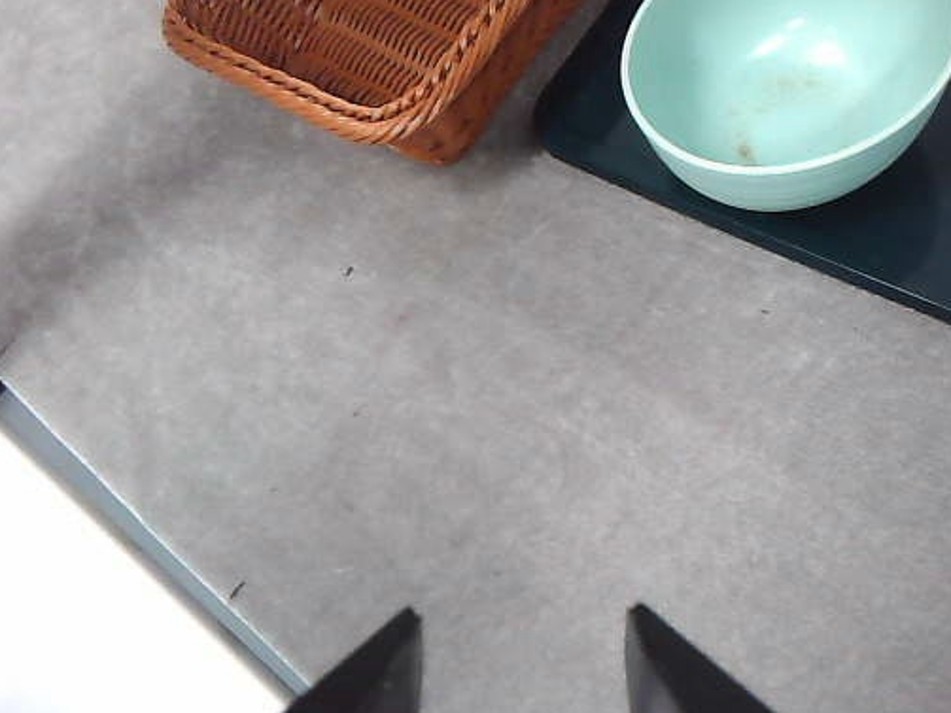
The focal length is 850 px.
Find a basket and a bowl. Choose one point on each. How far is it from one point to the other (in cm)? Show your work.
Basket: pixel (373, 46), depth ≈ 45.6 cm
Bowl: pixel (789, 84), depth ≈ 36.8 cm
Gap in the image plane ≈ 20.1 cm
Depth gap = 45.6 − 36.8 = 8.8 cm
Total distance = √(gap in the image plane² + depth gap²) = √(20.1² + 8.8²) = 21.9 cm
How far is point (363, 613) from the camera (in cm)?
34.6
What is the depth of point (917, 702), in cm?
27.4
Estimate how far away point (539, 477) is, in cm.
34.4
